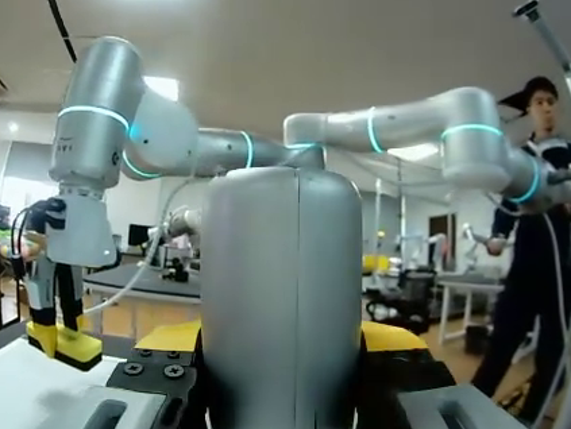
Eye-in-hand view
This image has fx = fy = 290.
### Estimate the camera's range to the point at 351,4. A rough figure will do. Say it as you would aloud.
Five feet.

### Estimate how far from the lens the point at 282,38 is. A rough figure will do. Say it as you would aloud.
Seven feet.

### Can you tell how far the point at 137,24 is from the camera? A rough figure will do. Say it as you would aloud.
Six feet.

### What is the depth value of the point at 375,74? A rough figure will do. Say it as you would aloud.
Eight feet.

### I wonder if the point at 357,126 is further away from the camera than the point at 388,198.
No.

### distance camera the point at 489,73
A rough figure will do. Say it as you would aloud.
Six feet.

